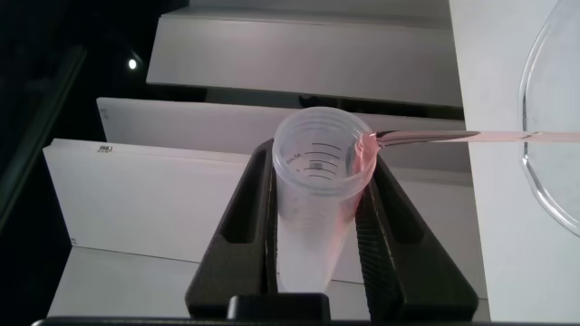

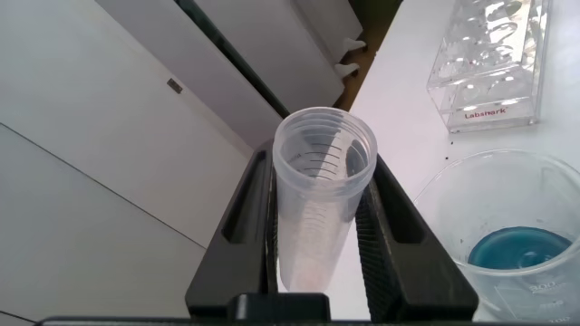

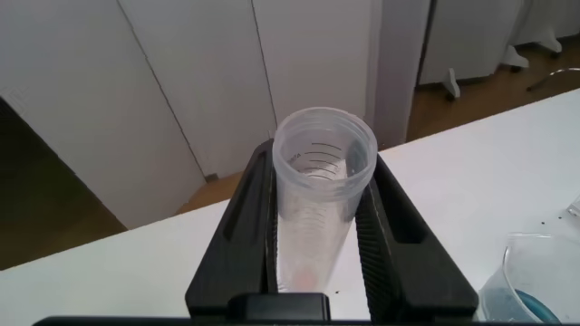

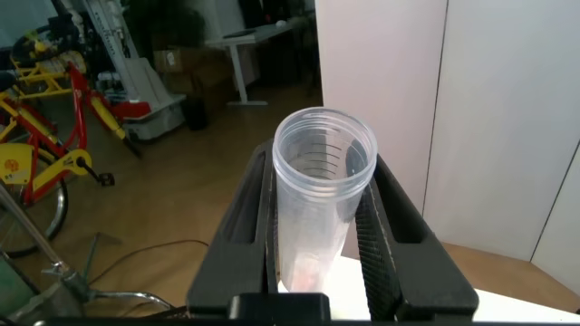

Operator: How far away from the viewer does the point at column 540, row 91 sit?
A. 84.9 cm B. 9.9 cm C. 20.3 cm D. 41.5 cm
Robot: A
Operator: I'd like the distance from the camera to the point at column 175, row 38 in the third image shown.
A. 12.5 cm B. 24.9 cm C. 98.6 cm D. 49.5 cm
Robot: C
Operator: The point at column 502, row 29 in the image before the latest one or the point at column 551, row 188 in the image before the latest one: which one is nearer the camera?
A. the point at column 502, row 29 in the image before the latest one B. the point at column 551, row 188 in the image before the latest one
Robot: B
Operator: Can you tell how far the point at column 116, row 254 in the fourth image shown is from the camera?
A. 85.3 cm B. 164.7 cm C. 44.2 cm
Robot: B
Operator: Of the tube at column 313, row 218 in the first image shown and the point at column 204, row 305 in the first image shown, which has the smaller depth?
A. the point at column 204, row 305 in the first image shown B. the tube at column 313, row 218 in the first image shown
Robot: A
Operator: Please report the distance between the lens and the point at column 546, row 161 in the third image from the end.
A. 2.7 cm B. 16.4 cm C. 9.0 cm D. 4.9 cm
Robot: B
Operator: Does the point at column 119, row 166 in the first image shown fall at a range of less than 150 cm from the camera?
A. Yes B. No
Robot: A
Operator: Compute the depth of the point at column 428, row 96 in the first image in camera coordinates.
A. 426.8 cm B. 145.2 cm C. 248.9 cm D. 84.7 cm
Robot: B
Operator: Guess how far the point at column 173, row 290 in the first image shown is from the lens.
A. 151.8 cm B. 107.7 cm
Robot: B
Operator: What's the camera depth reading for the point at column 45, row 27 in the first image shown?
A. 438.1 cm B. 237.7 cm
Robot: B
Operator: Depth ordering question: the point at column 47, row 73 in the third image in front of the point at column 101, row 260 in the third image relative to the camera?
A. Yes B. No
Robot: B
